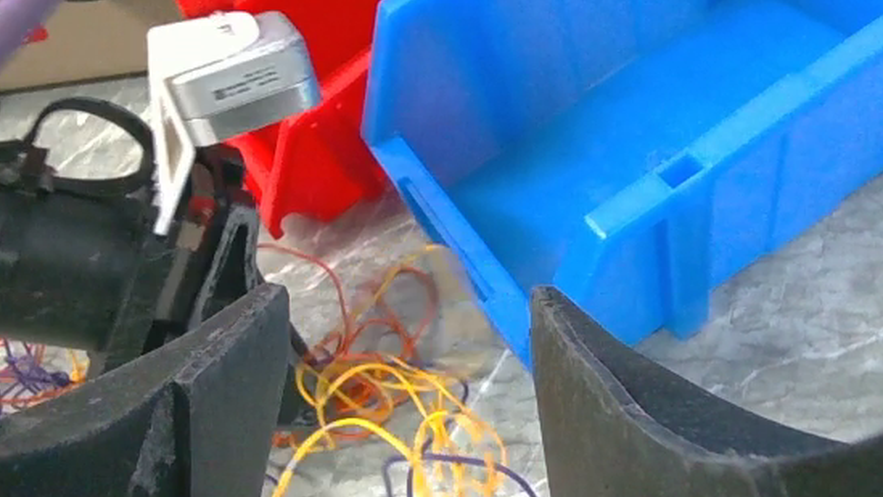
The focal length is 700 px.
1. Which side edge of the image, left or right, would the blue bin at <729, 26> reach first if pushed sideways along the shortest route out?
Right.
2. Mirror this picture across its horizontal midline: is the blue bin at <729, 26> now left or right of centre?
Right.
